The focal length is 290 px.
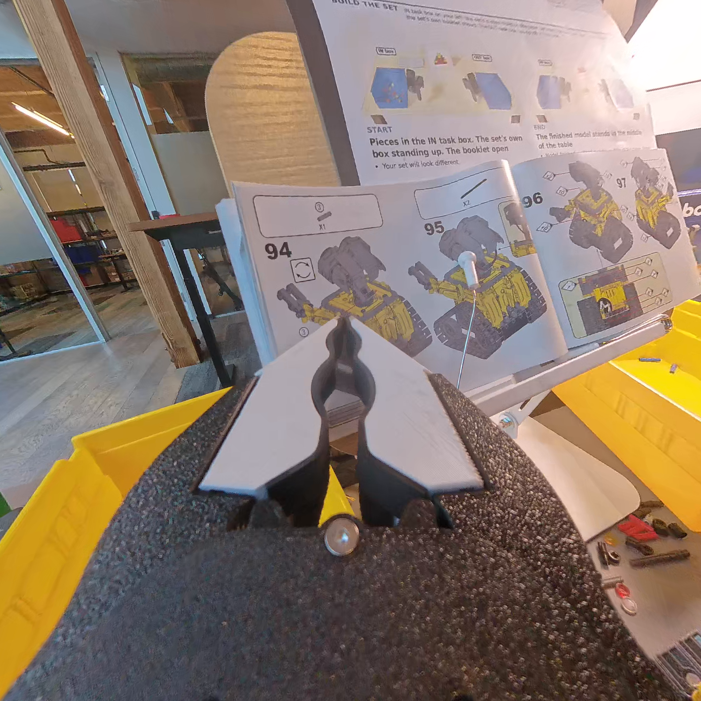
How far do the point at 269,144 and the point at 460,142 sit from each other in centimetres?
12.2

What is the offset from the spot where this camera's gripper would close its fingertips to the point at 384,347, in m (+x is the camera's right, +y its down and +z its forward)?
(0.013, 0.013, -0.042)

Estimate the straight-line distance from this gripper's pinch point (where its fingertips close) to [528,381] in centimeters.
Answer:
10.8

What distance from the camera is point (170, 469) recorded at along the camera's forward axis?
6.7cm

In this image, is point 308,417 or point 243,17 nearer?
point 308,417

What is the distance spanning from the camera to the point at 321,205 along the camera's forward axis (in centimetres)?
15.0

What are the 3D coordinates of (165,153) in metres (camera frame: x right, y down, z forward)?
(-1.832, -1.951, 2.913)

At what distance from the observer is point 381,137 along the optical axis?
17.1 cm

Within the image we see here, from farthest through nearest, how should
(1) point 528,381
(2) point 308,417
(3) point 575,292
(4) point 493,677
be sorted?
(3) point 575,292, (1) point 528,381, (2) point 308,417, (4) point 493,677

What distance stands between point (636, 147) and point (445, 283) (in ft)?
0.763

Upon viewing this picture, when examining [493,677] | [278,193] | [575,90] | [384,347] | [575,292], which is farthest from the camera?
[575,90]

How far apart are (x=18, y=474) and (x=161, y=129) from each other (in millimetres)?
3293

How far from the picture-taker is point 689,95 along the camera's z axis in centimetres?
42.8

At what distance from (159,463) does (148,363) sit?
2959 millimetres

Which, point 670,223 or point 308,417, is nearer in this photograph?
point 308,417

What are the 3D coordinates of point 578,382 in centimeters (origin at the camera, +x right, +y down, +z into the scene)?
(27.0, 3.7, 34.9)

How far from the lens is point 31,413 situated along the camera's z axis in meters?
1.983

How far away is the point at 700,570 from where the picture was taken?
0.214 m

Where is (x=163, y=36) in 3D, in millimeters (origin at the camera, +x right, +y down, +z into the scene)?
(-1618, -2716, 2543)

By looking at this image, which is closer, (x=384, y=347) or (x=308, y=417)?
(x=308, y=417)

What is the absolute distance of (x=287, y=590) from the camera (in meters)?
0.045

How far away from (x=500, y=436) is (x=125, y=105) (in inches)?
157.30

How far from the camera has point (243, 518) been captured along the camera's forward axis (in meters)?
0.059

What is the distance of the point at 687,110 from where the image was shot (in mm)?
426

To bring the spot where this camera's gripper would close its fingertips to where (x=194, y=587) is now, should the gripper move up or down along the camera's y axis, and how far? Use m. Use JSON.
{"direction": "down", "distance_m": 0.051}

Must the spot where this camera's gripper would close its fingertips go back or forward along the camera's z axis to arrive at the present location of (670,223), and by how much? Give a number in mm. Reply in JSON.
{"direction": "forward", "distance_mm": 86}
